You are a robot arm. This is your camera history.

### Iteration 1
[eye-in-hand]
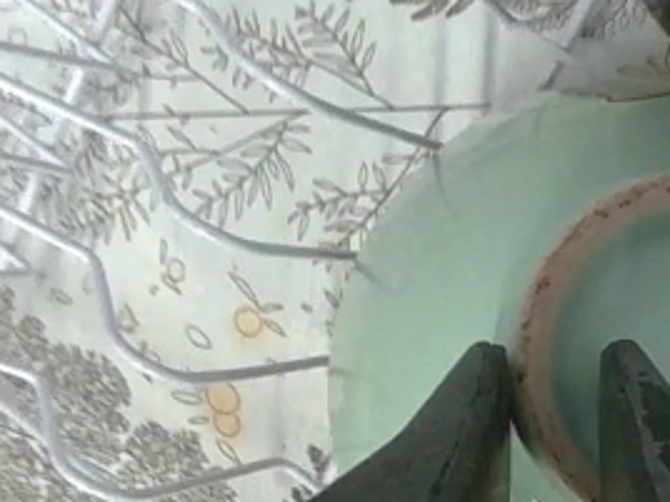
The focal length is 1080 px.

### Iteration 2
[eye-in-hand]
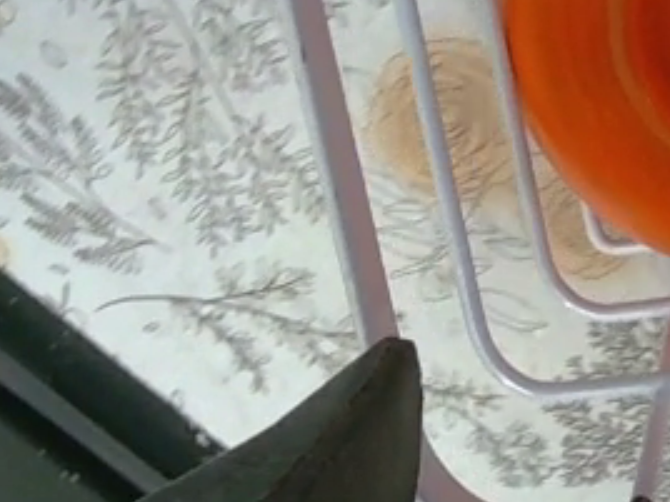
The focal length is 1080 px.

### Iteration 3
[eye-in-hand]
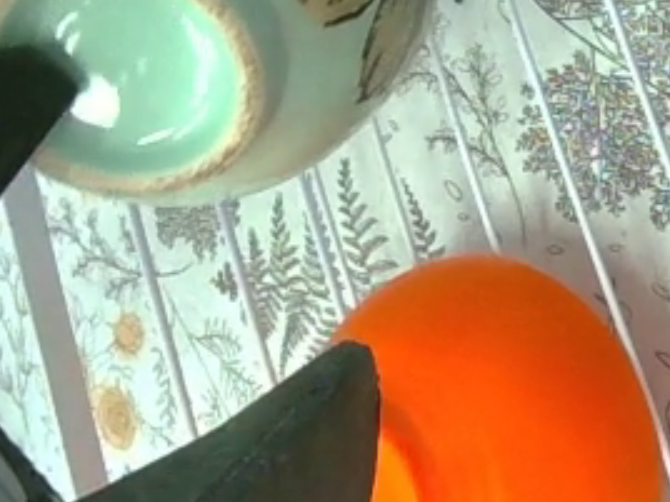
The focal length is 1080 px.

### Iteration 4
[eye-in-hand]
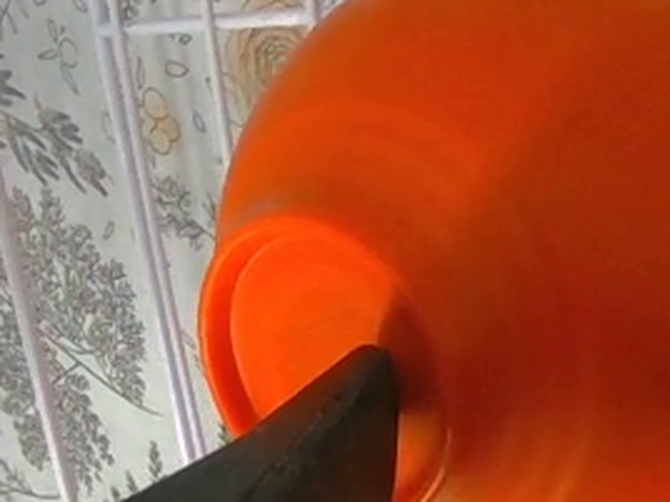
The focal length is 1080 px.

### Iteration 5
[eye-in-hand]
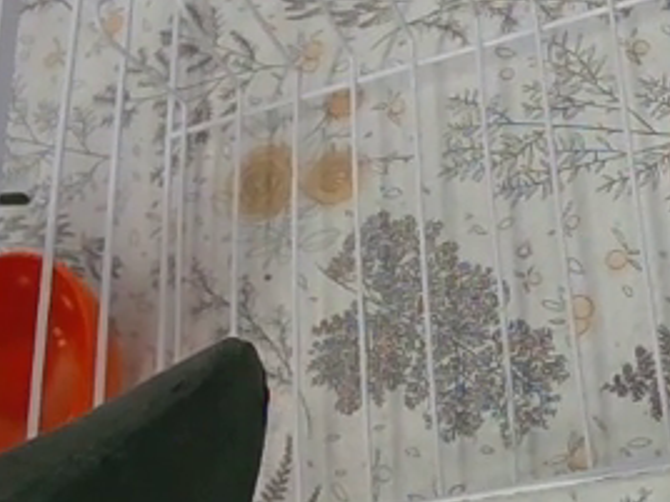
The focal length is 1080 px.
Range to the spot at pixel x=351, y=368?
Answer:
about 473 millimetres
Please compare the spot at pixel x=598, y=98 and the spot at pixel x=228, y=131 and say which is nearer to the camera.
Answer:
the spot at pixel x=598, y=98
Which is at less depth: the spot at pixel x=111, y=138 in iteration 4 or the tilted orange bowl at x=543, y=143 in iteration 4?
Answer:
the tilted orange bowl at x=543, y=143 in iteration 4
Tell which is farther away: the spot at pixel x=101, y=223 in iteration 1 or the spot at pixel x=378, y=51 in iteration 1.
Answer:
the spot at pixel x=101, y=223 in iteration 1
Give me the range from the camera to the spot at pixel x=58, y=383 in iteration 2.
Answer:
about 326 millimetres
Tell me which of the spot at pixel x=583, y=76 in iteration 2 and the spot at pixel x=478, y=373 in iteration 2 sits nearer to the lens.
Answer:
the spot at pixel x=583, y=76 in iteration 2
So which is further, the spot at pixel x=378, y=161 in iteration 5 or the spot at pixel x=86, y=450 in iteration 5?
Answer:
the spot at pixel x=378, y=161 in iteration 5
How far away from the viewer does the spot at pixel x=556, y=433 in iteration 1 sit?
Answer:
about 149 millimetres
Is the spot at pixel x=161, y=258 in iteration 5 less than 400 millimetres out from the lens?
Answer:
no
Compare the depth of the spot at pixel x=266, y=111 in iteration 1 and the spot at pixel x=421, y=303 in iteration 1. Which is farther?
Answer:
the spot at pixel x=266, y=111 in iteration 1
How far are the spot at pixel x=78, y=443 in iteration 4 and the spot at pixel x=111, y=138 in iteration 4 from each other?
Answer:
about 113 millimetres
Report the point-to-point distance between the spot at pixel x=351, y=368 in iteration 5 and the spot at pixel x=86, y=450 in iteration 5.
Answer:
about 367 millimetres
